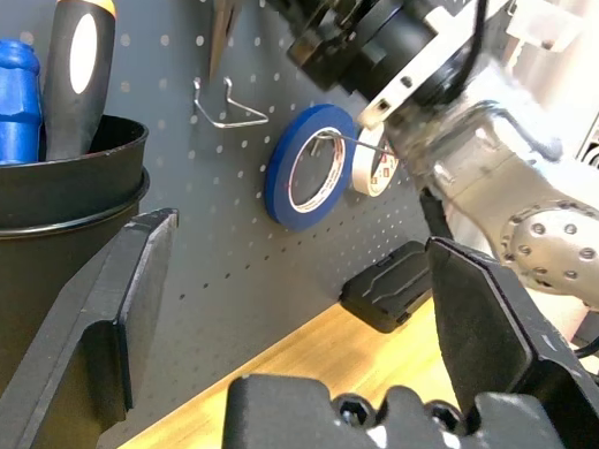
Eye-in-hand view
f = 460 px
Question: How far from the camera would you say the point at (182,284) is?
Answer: Around 33.6 centimeters.

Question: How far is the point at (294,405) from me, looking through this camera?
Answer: Around 6.1 centimeters.

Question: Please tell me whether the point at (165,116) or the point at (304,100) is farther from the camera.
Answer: The point at (304,100).

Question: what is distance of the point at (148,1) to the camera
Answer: Around 23.8 centimeters.

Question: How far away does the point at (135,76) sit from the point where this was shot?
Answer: Around 24.8 centimeters.

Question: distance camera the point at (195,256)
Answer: Around 33.6 centimeters.

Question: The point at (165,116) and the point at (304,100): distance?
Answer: Around 13.1 centimeters.

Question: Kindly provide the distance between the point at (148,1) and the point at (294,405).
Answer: Around 24.2 centimeters.

